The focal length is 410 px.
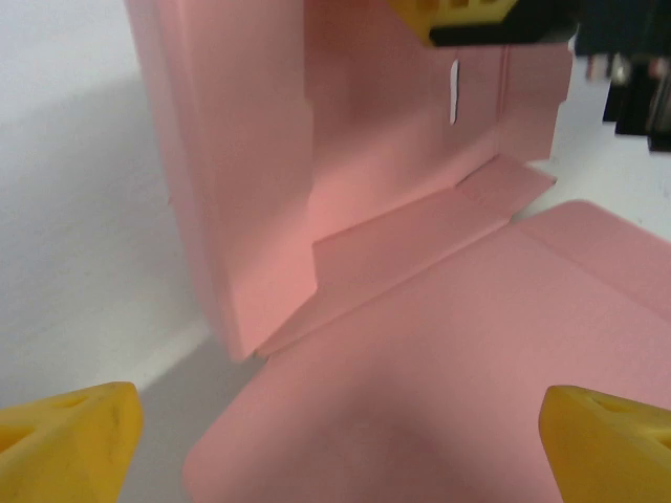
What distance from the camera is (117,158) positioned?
0.642 ft

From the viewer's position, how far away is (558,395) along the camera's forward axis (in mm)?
85

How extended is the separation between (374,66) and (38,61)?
180 mm

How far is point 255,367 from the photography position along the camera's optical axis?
0.539 feet

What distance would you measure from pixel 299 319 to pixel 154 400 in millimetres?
62

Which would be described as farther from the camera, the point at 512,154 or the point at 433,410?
the point at 512,154

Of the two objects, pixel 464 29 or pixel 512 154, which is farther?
pixel 512 154

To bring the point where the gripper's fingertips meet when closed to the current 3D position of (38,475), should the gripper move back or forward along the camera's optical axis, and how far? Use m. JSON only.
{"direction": "back", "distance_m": 0.027}

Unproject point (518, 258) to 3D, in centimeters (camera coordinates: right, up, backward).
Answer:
(9.3, -0.3, -20.4)

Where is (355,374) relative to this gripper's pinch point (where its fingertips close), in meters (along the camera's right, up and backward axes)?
(0.007, -0.013, -0.066)

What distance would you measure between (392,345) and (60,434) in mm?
121

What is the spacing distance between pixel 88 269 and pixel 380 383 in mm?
127

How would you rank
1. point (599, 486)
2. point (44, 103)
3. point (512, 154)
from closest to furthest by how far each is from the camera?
point (599, 486), point (44, 103), point (512, 154)

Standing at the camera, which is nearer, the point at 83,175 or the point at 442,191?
the point at 83,175

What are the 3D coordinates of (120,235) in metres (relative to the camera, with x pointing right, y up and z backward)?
(-0.092, 0.007, -0.178)

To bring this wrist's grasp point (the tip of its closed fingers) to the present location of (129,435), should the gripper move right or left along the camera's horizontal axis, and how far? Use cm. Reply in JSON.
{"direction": "left", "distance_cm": 4.8}

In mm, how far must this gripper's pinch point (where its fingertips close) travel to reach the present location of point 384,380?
69

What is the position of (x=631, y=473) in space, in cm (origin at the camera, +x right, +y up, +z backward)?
(4.7, -3.5, -6.4)

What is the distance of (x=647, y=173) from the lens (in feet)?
0.896

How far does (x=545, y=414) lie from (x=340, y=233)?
12.5 cm

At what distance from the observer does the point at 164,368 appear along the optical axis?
0.514ft

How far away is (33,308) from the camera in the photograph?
15.7 cm

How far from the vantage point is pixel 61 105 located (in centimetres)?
20.3

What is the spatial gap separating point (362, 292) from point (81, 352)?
11.3cm

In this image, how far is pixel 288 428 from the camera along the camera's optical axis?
14.6 centimetres

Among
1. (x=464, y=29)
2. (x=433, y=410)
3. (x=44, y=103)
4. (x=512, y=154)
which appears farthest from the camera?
(x=512, y=154)

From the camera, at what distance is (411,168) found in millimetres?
205
